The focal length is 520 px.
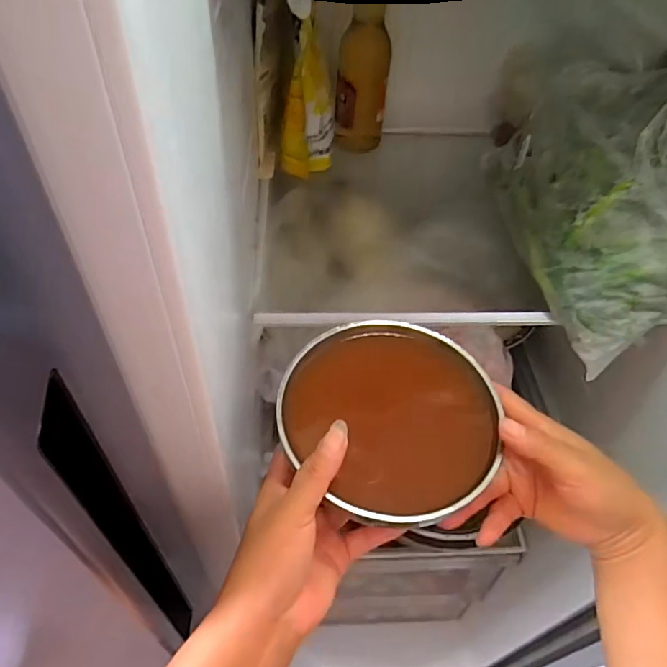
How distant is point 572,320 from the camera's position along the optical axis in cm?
46.2

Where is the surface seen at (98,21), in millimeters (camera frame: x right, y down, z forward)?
(-63, -84, 141)

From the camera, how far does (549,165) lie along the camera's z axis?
48.6 cm

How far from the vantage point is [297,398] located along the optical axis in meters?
0.367

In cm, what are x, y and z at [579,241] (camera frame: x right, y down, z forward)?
(21.4, -8.0, 45.2)

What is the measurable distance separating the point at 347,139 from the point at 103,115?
1.730ft

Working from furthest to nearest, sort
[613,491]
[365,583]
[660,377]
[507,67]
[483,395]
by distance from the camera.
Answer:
[365,583] > [507,67] > [660,377] > [483,395] > [613,491]

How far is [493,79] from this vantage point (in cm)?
68.4

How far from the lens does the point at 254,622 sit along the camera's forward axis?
289mm

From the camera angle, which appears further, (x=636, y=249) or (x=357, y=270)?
(x=357, y=270)

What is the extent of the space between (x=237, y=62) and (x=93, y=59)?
1.296 feet

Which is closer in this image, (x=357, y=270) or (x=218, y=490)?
(x=218, y=490)

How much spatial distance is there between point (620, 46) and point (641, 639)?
0.473 meters

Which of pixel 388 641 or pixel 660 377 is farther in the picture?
pixel 388 641

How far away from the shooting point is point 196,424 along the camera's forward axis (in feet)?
0.969

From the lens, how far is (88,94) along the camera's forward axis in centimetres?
15.5

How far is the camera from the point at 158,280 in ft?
0.703

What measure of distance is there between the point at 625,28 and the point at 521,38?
0.220 meters

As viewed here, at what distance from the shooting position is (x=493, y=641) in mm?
1077

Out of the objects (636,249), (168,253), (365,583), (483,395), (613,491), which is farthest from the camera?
(365,583)

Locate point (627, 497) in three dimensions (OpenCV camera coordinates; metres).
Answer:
(0.187, 0.105, 0.331)

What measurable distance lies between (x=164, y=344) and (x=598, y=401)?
0.578 metres

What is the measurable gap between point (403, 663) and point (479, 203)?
1.036 meters
